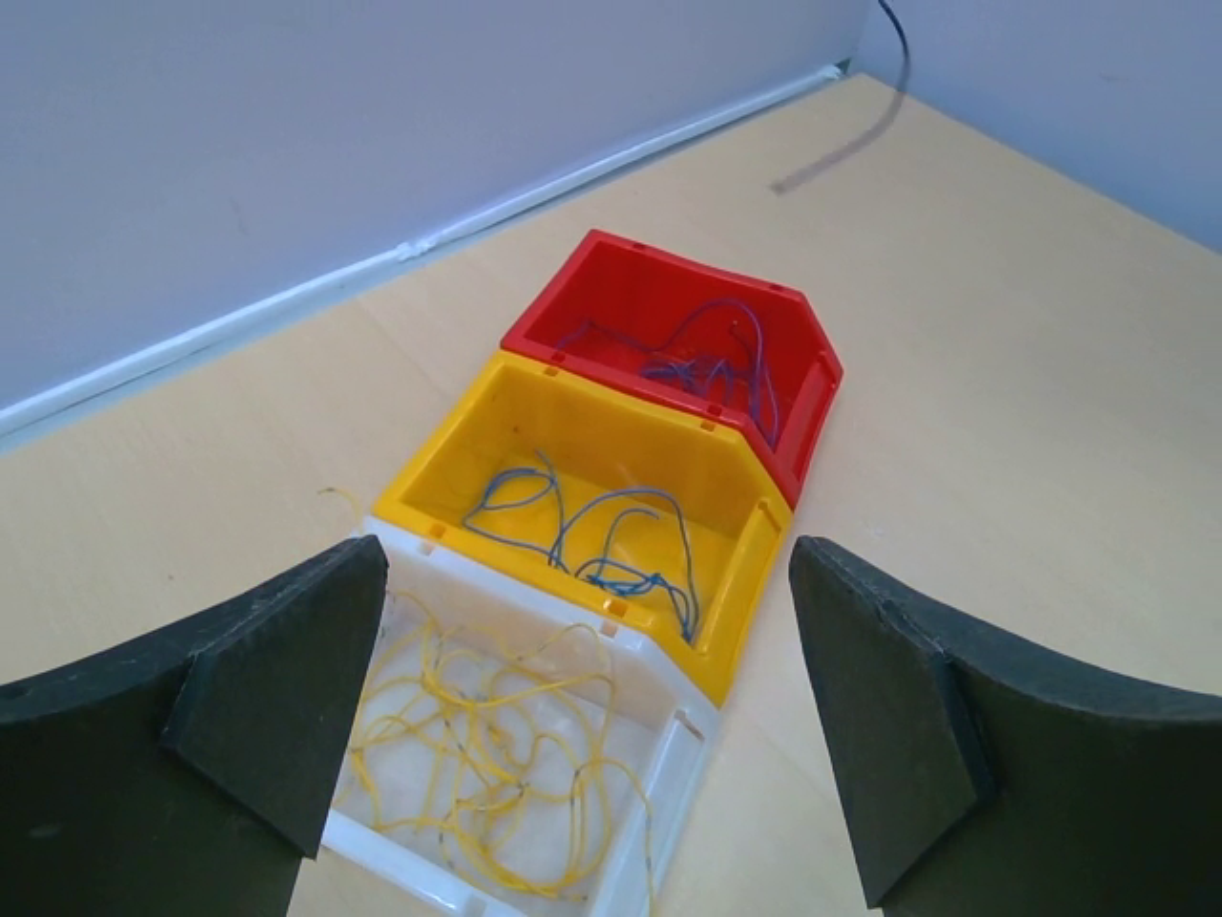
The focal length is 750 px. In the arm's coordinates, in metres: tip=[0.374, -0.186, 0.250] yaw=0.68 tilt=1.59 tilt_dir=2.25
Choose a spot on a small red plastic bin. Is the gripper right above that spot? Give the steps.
Small red plastic bin: pixel (652, 323)
Going straight down, the gripper lands at: (589, 845)
Gap right in the image ≈ 0.035 m
Gap up in the image ≈ 0.307 m
Image right, in the arm's axes = (cos(yaw), sin(yaw)) = (cos(0.68), sin(0.68)) = (0.778, 0.629)
Image up, in the arm's axes = (-sin(yaw), cos(yaw)) = (-0.629, 0.778)
Move = gap right * image right + gap up * image up = 0.035 * (0.778, 0.629) + 0.307 * (-0.629, 0.778) = (-0.166, 0.261) m
Goal = tip + move = (0.374, -0.186) + (-0.166, 0.261) = (0.208, 0.075) m
Distance to move = sqrt((-0.166)^2 + 0.261^2) = 0.309 m
Lined up (within 0.02 m)? 0.309 >= 0.02, so no
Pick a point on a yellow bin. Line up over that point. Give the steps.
Yellow bin: pixel (527, 411)
Going straight down, the gripper lands at: (589, 845)
Gap right in the image ≈ -0.039 m
Gap up in the image ≈ 0.212 m
Image right, in the arm's axes = (cos(yaw), sin(yaw)) = (cos(0.68), sin(0.68)) = (0.778, 0.629)
Image up, in the arm's axes = (-sin(yaw), cos(yaw)) = (-0.629, 0.778)
Move = gap right * image right + gap up * image up = -0.039 * (0.778, 0.629) + 0.212 * (-0.629, 0.778) = (-0.164, 0.140) m
Goal = tip + move = (0.374, -0.186) + (-0.164, 0.140) = (0.210, -0.046) m
Distance to move = sqrt((-0.164)^2 + 0.140^2) = 0.216 m
Lined up before moving (within 0.02 m)? 0.216 >= 0.02, so no
